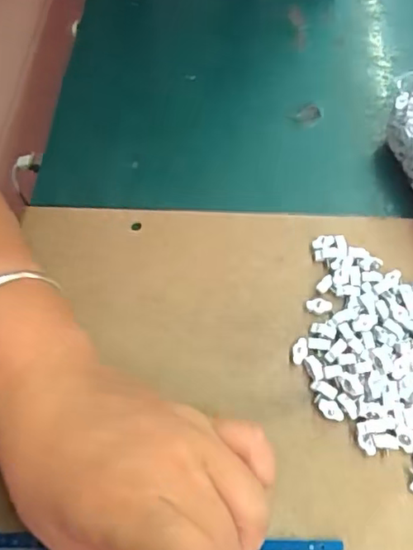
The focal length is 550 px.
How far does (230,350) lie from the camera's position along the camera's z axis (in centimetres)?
30.2

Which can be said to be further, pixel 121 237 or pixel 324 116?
pixel 324 116

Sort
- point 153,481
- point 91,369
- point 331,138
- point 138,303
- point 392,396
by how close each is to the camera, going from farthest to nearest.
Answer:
point 331,138 → point 138,303 → point 392,396 → point 91,369 → point 153,481

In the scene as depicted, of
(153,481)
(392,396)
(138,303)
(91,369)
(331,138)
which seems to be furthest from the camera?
(331,138)

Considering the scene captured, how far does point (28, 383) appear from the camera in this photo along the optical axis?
0.242 m

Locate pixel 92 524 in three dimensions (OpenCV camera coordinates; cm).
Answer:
(-3.8, 8.4, 20.6)

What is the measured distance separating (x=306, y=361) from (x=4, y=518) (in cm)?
15.9

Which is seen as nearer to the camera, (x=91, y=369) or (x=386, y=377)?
(x=91, y=369)

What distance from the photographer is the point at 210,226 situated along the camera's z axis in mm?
334

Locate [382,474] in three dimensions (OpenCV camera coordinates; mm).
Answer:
(87, 97, 278)

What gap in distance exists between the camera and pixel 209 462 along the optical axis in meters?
0.228

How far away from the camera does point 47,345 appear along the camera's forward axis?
0.253 metres

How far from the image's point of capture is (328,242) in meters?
0.320

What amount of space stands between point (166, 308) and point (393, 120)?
0.181 meters

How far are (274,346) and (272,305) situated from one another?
0.024 meters

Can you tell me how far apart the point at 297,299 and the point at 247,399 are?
0.200ft

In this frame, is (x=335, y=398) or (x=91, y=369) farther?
(x=335, y=398)

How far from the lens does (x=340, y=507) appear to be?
0.901ft

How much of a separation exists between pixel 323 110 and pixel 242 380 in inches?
7.59

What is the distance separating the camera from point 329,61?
38.4 cm

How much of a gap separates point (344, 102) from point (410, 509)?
252mm

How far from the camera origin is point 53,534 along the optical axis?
0.734 feet

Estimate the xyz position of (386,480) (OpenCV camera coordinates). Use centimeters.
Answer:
(8.9, 9.9, 27.7)
